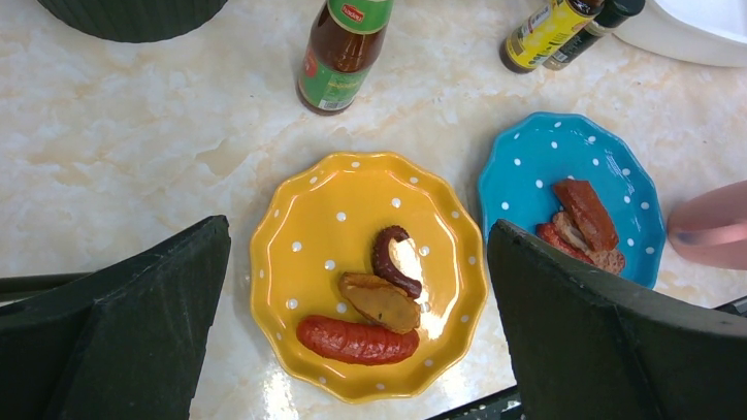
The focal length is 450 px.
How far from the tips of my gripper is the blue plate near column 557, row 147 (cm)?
roughly 35.9 cm
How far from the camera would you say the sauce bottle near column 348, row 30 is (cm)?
roughly 28.4 cm
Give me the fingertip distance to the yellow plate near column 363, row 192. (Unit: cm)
roughly 23.3 cm
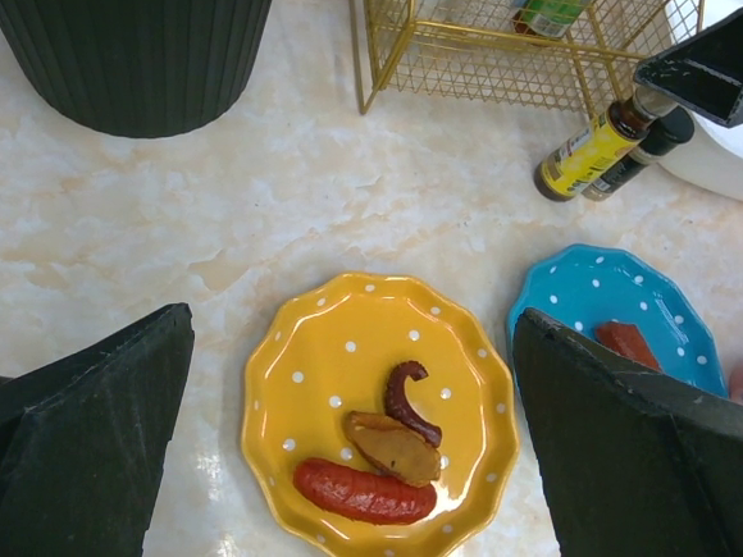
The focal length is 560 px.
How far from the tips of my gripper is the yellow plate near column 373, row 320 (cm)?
roughly 26.3 cm
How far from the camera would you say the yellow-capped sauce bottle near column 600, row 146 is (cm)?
roughly 44.1 cm
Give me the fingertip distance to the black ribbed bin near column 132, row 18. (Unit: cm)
roughly 24.8 cm
